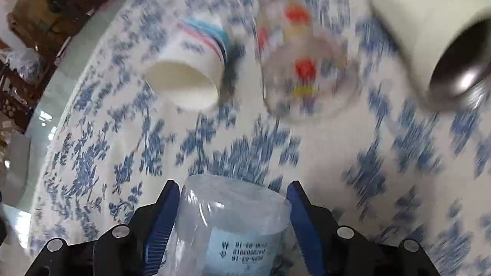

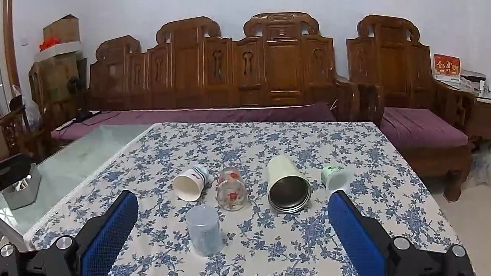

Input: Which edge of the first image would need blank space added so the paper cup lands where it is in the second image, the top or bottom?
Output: top
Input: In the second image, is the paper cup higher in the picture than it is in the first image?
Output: no
